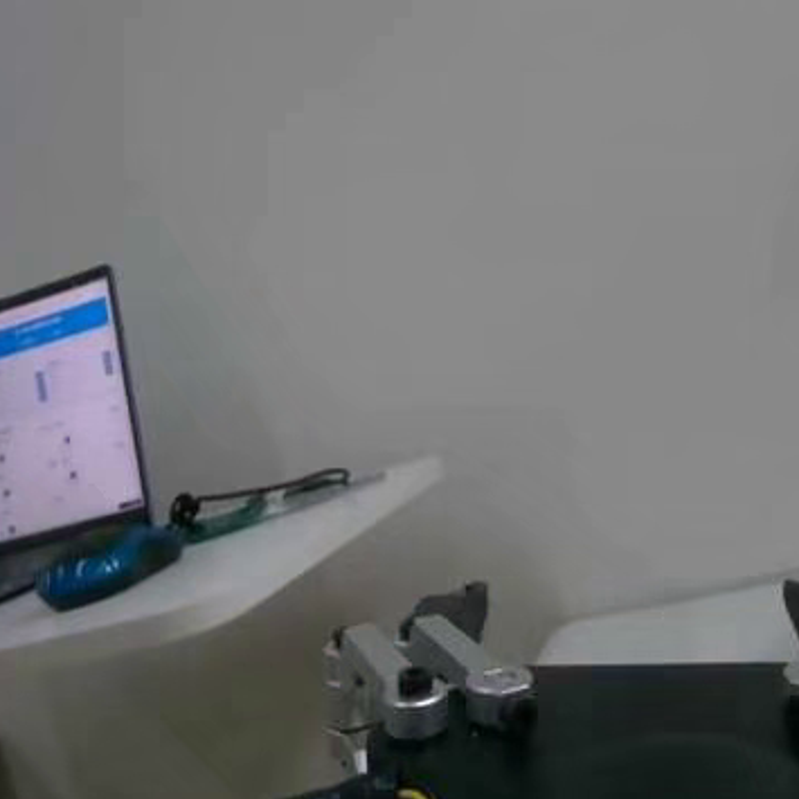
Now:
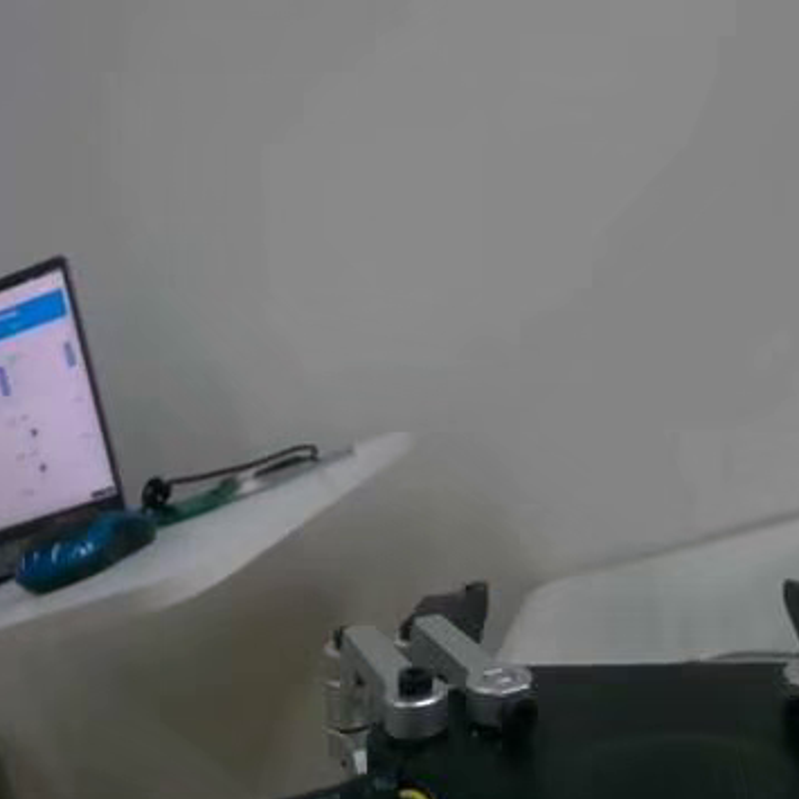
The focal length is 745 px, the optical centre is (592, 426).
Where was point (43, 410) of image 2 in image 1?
[78, 418]
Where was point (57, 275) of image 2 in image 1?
[102, 284]
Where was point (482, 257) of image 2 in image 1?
[525, 286]
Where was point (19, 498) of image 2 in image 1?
[47, 504]
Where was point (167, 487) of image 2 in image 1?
[196, 503]
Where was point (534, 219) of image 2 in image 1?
[580, 250]
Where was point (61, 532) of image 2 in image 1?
[87, 547]
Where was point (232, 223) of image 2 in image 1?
[277, 240]
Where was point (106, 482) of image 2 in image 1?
[135, 494]
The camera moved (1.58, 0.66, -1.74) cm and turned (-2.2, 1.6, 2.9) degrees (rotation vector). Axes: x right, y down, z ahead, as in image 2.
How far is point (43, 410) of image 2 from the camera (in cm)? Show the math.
Same point in image 1: (78, 418)
Lens distortion: small
With the camera's turn undone = (78, 418) rotated by (2.2, -1.6, -2.9) degrees = (46, 416)
Disparity in y = 416 - 410 = 6 px, too small to triangulate
Depth ≈ 69.6 cm
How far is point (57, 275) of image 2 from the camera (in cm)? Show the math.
Same point in image 1: (102, 284)
Lens distortion: small
With the camera's turn undone = (102, 284) rotated by (2.2, -1.6, -2.9) degrees = (60, 277)
Disparity in x = 60 - 57 = 3 px, too small to triangulate
Depth ≈ 69.3 cm
